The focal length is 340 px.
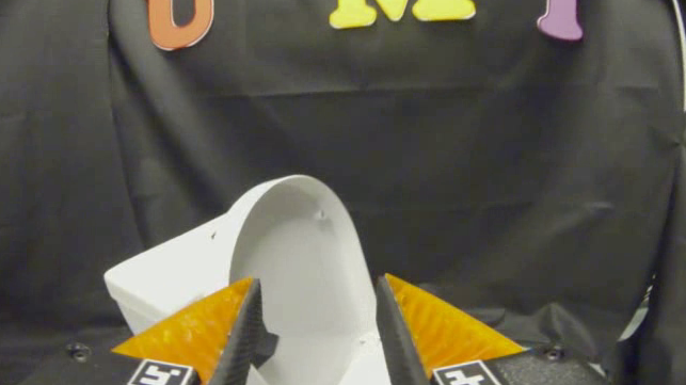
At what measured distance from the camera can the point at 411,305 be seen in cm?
12.6

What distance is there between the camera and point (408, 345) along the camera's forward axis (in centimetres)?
9.8

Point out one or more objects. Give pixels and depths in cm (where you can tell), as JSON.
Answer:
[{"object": "cloth wall", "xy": [466, 164], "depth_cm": 54.8}, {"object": "toilet lid", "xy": [301, 259]}, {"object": "tank", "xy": [162, 281]}]

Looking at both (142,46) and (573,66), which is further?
(142,46)

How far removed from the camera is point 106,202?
67.4 cm

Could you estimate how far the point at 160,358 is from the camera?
8.0 centimetres

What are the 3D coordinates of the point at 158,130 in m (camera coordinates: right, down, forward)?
(-0.419, -0.149, 0.688)

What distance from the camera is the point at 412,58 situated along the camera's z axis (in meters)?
0.511

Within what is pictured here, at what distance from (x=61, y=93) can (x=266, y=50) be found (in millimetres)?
494

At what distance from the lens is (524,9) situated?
0.430m

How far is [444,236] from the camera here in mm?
599

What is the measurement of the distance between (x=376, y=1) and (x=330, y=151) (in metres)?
0.313

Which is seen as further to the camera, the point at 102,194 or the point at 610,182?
the point at 102,194

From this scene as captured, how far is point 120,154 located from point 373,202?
614 millimetres

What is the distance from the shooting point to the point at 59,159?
55.6 cm

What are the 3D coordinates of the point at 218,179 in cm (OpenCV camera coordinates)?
(-25.4, -2.5, 67.2)

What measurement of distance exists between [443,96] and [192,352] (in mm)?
534
